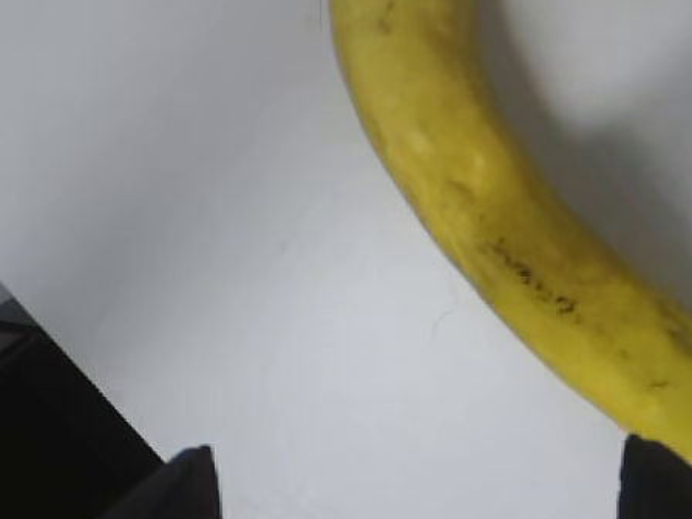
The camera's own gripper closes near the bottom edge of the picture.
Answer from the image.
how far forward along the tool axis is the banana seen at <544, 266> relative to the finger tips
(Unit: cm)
around 7.8 centimeters
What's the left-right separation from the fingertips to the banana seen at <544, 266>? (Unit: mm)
right: 33 millimeters
